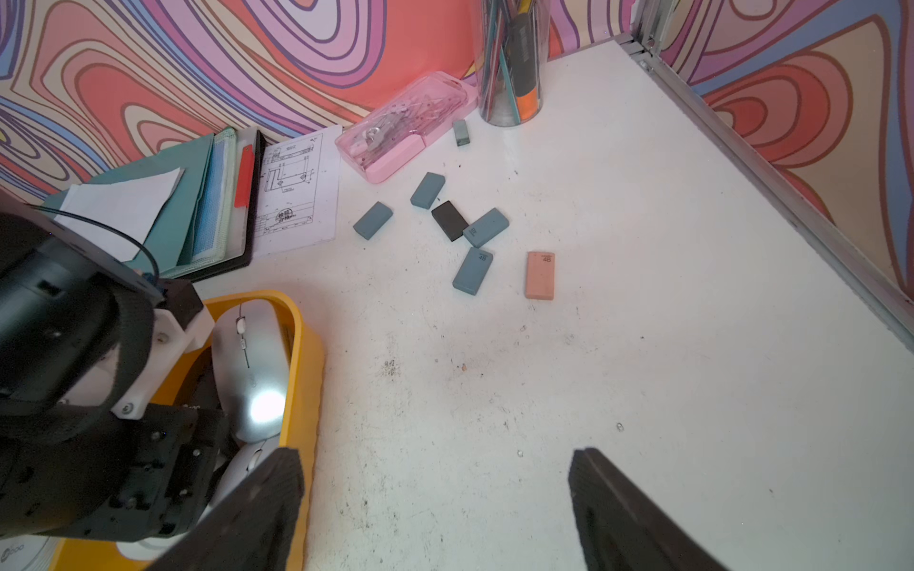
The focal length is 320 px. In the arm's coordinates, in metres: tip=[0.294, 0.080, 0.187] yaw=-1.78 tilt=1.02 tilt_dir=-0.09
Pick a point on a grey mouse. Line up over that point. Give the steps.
Grey mouse: pixel (249, 339)
Where the gripper would land: (486, 482)
Error right in the picture ≈ -0.196 m
Error up in the picture ≈ 0.098 m
Picture right, in the arm's axes = (cos(yaw), sin(yaw)) = (cos(-1.78), sin(-1.78)) = (-0.208, -0.978)
Picture up, in the arm's axes = (-sin(yaw), cos(yaw)) = (0.978, -0.208)
Move = error right * picture right + error up * picture up = -0.196 * (-0.208, -0.978) + 0.098 * (0.978, -0.208) = (0.137, 0.171) m
Target = tip + move = (0.294, 0.080) + (0.137, 0.171) = (0.431, 0.251) m
Distance to move = sqrt(0.137^2 + 0.171^2) = 0.219 m
Lined up to begin with (within 0.02 m)? 0.219 >= 0.02, so no
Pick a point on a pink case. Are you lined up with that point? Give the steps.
Pink case: pixel (401, 127)
Where the gripper would land: (486, 482)
Error right in the picture ≈ -0.094 m
Error up in the picture ≈ 0.401 m
Picture right, in the arm's axes = (cos(yaw), sin(yaw)) = (cos(-1.78), sin(-1.78)) = (-0.208, -0.978)
Picture up, in the arm's axes = (-sin(yaw), cos(yaw)) = (0.978, -0.208)
Move = error right * picture right + error up * picture up = -0.094 * (-0.208, -0.978) + 0.401 * (0.978, -0.208) = (0.412, 0.009) m
Target = tip + move = (0.294, 0.080) + (0.412, 0.009) = (0.706, 0.089) m
Distance to move = sqrt(0.412^2 + 0.009^2) = 0.412 m
Lined up (within 0.02 m)? 0.412 >= 0.02, so no
